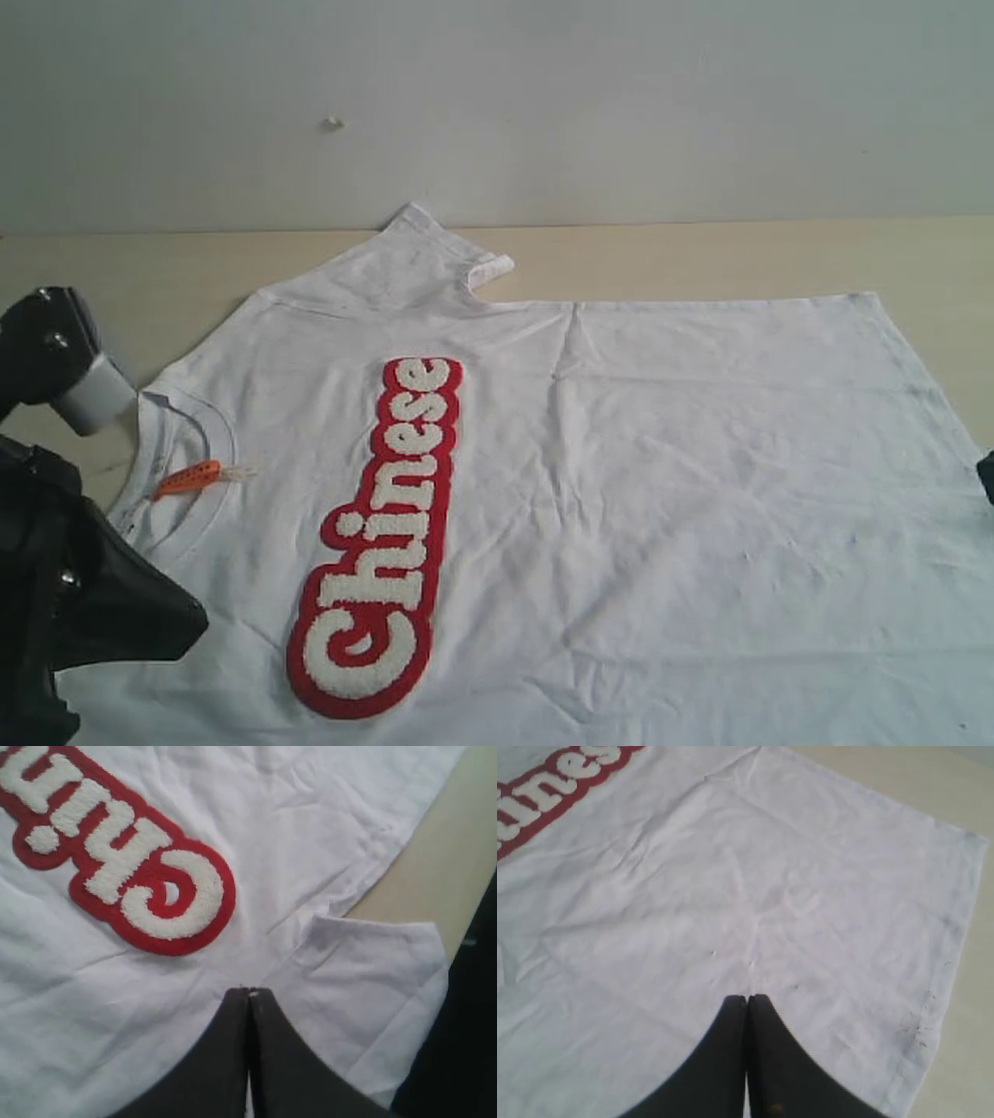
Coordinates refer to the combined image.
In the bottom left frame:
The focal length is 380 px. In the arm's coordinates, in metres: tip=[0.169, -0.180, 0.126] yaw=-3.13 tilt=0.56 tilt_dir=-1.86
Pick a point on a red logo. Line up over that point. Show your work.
Red logo: at (133, 871)
Spot straight below the gripper: (211, 998)
Gap right in the image ≈ -0.055 m
Gap up in the image ≈ 0.087 m
Image right, in the arm's axes = (cos(yaw), sin(yaw)) = (cos(-3.13), sin(-3.13)) = (-1.000, -0.012)
Image up, in the arm's axes = (-sin(yaw), cos(yaw)) = (0.012, -1.000)
Move = gap right × image right + gap up × image up = -0.055 × (-1.000, -0.012) + 0.087 × (0.012, -1.000) = (0.056, -0.086) m
New position = tip + move = (0.169, -0.180) + (0.056, -0.086) = (0.225, -0.266) m
Distance to move = √(0.056² + (-0.086)²) = 0.103 m
Lined up already (within 0.02 m)? 0.103 ≥ 0.02, so no
